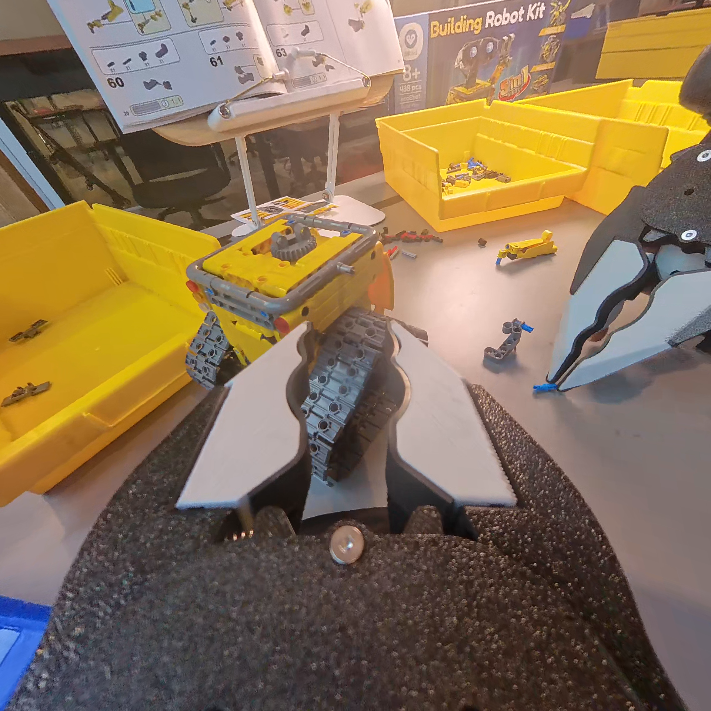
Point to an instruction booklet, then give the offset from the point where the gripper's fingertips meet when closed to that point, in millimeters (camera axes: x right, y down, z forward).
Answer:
[215, 50], offset (-139, -290, 144)

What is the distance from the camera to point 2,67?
1.009 meters

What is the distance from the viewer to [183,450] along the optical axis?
0.073 metres

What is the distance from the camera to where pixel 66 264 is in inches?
14.51

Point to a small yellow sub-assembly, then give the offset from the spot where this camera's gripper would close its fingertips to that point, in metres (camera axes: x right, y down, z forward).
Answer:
[529, 248], offset (0.197, -0.107, 0.186)

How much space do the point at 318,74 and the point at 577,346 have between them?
0.415 m

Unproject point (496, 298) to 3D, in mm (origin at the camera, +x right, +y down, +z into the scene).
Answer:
(146, -59, 307)

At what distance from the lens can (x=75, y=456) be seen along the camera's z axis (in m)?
0.213

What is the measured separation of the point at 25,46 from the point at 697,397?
1.822 meters

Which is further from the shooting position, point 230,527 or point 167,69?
point 167,69

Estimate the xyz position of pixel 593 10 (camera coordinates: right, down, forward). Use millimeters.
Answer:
(529, -766, 663)

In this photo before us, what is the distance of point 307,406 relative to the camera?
0.178m

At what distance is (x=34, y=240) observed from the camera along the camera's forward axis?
13.47 inches

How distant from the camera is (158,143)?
5.883 feet

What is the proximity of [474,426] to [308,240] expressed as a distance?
0.151m

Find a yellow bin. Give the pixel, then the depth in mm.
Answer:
(481,169), 554 mm

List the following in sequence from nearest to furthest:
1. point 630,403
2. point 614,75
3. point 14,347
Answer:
point 630,403, point 14,347, point 614,75

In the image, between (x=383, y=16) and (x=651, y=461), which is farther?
(x=383, y=16)

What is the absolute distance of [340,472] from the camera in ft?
0.636

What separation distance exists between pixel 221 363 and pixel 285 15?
15.74 inches
